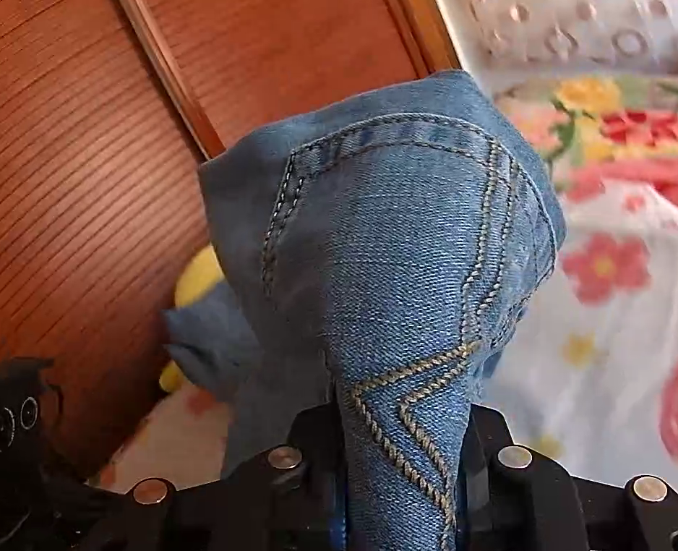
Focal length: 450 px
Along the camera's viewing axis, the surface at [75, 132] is 28.5 in out.
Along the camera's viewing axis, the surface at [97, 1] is 26.7 in out.
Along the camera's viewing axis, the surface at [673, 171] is 28.4 in out.
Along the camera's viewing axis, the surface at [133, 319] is 33.7 in out.
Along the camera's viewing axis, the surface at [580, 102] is 43.3 in out.
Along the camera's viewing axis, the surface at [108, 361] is 32.8 in out.
